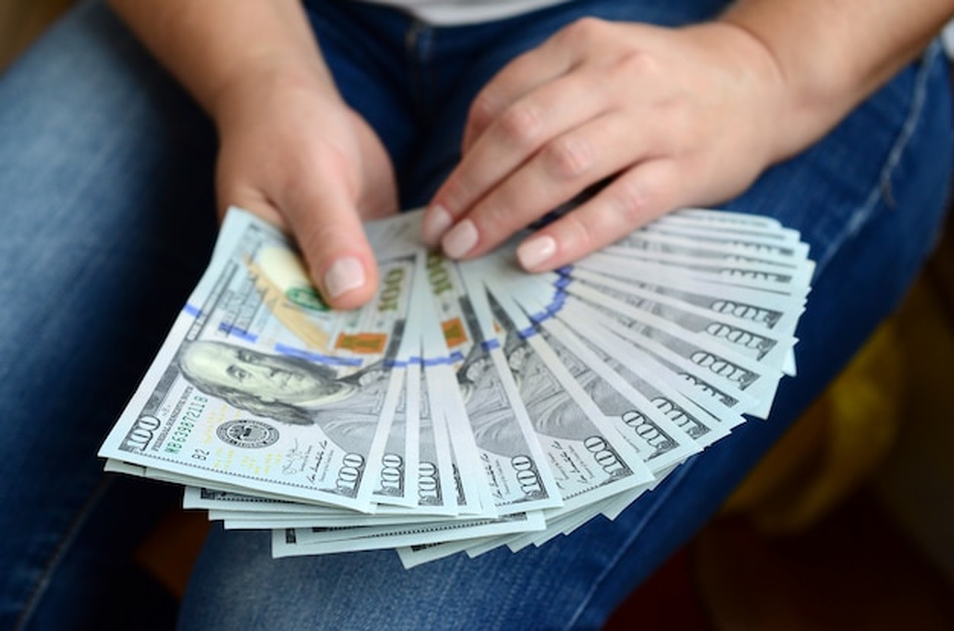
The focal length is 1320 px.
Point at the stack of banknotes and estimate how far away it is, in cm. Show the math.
Position in the image: (459, 386)
Endpoints: (105, 441), (794, 325)
Apparent size = √((794 − 105)² + (441 − 325)²) = 699 px
Physical size ≈ 18.5 cm
Distance from the camera = focal length × physical size ÷ apparent size = 1320 × 18.5 ÷ 699 = 34.9 cm
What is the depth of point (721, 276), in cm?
37.2
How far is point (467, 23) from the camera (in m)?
0.45
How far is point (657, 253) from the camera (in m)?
0.38
